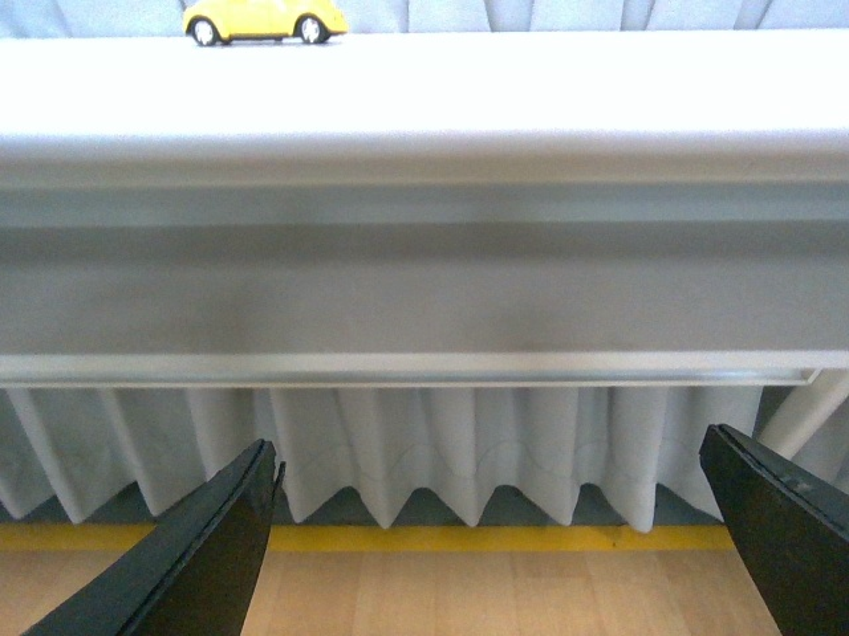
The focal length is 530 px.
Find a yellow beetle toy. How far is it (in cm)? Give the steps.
Location: (263, 20)
Endpoints: (182, 23), (346, 23)
Size in the image = 346 − 182 = 164 px
Real size ≈ 14.3 cm
Depth = focal length × real size / size in the image = 530 × 14.3 / 164 = 46.2 cm
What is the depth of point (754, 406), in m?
0.75
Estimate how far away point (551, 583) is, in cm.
76.4
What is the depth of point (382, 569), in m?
0.78
